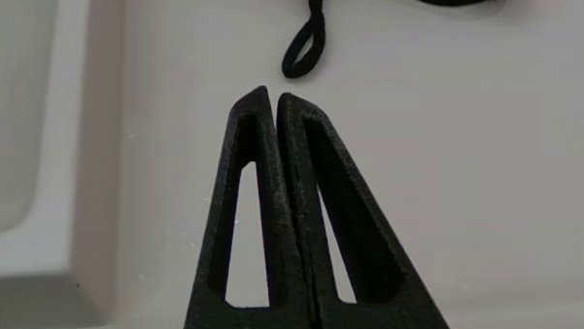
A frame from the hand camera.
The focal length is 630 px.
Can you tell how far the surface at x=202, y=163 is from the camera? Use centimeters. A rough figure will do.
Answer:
30
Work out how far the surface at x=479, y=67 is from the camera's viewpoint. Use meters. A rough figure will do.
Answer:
0.33
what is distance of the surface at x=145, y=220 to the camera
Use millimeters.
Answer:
281
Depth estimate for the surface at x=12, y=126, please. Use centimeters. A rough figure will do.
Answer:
32
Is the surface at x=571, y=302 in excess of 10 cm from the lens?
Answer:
Yes.
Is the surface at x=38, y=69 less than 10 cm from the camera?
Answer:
No.
